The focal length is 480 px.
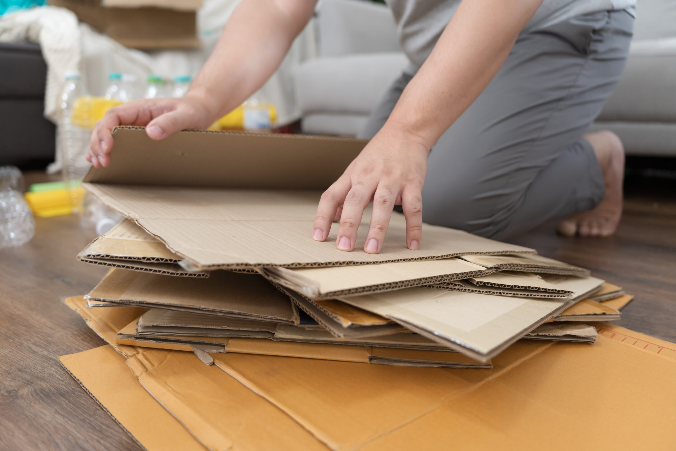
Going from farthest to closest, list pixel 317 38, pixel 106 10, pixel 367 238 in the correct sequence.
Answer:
pixel 317 38
pixel 106 10
pixel 367 238

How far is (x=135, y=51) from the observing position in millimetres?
2508

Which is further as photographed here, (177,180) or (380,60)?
(380,60)

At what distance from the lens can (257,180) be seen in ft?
2.79

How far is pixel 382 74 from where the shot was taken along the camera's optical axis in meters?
2.04

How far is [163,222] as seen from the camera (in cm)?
52

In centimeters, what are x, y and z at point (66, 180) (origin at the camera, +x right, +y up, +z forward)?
(-84, 14, 148)

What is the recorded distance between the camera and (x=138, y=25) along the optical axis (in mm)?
2545

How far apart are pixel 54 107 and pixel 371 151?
1.97 metres

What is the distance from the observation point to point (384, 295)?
0.47 m

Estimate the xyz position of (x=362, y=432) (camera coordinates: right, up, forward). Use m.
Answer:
(0.02, -0.17, 0.39)

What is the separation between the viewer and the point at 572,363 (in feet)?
1.69

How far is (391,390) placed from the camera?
45 centimetres

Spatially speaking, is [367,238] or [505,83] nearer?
[367,238]

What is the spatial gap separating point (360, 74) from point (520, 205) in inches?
54.6

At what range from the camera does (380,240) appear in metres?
0.53

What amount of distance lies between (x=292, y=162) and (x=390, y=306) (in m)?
0.44

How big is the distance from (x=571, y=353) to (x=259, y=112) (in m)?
1.70

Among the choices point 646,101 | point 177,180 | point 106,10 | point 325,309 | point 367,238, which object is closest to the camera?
point 325,309

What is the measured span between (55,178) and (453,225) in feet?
5.59

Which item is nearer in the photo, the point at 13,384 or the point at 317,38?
the point at 13,384

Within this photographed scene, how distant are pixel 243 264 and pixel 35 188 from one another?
1.23m

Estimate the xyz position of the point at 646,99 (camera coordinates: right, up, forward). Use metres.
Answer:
(1.01, 0.41, 1.55)
